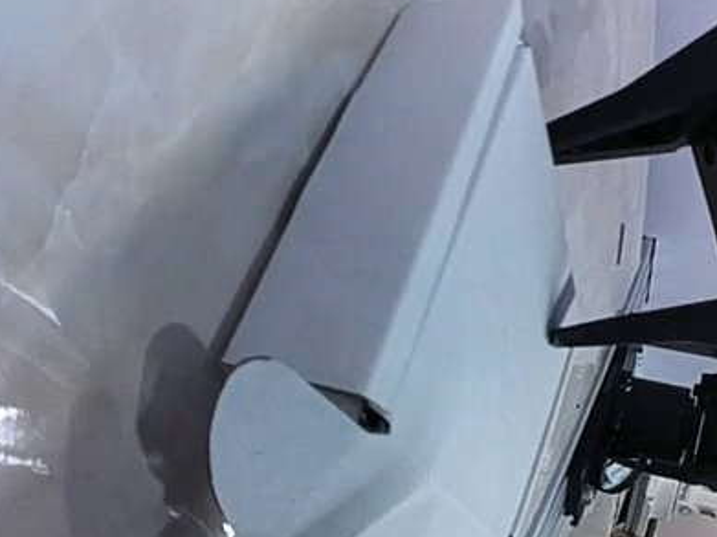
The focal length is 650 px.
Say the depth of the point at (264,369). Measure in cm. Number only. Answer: 7.6
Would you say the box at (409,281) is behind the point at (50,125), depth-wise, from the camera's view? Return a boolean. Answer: true
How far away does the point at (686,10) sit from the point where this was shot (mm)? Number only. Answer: 465
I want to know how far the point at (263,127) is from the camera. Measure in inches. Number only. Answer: 3.9
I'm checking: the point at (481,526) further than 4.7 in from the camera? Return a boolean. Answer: true
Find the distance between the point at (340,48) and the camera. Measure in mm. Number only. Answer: 111
